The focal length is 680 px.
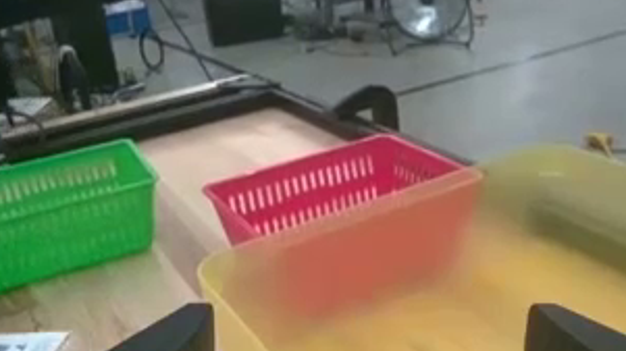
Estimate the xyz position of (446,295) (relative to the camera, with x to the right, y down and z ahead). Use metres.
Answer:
(0.081, 0.073, 0.407)

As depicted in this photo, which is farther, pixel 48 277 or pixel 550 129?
pixel 550 129

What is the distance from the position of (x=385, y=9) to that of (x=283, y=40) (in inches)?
35.75

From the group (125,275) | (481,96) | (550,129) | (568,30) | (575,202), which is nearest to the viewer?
(575,202)

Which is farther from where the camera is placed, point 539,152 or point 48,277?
point 48,277

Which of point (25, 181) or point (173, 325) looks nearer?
point (173, 325)

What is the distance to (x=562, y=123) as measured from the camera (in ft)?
10.022

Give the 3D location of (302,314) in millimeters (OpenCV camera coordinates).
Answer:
(-6, 79, 380)

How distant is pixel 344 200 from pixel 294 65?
160.43 inches

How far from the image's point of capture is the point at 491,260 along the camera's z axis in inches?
16.96

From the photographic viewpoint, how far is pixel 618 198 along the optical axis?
0.401 metres

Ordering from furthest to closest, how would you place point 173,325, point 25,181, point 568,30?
point 568,30 > point 25,181 > point 173,325

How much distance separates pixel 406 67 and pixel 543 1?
5.156ft

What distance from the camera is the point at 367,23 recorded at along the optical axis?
191.84 inches

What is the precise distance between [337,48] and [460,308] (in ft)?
14.730

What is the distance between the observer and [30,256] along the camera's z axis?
18.34 inches

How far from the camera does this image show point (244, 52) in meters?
4.981

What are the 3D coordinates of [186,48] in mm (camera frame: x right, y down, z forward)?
(-879, -873, 4728)

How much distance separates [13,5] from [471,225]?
877 millimetres

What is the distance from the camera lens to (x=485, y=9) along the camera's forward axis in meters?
5.038

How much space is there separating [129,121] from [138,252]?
0.297 meters

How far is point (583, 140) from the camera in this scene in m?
2.869

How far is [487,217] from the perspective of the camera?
0.431 metres
